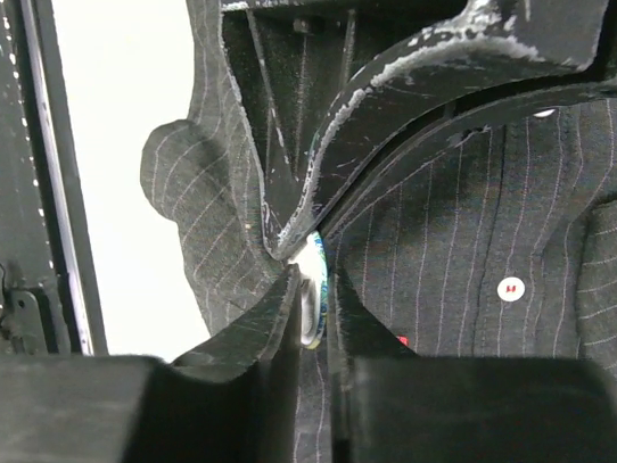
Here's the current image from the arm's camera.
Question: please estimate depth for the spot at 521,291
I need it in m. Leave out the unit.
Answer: 0.21

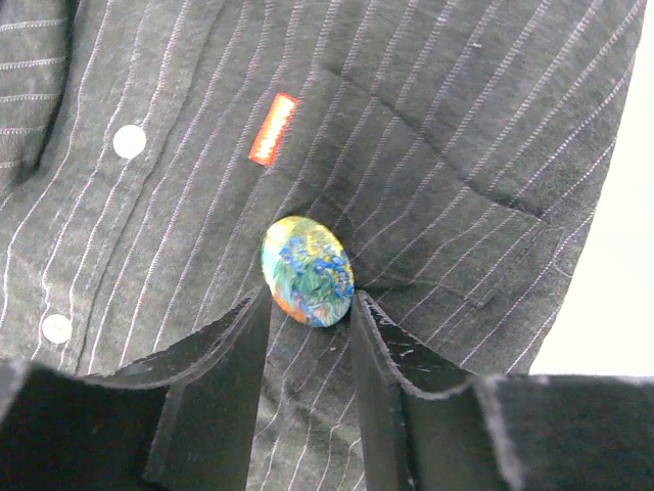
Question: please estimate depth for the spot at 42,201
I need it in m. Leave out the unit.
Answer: 0.15

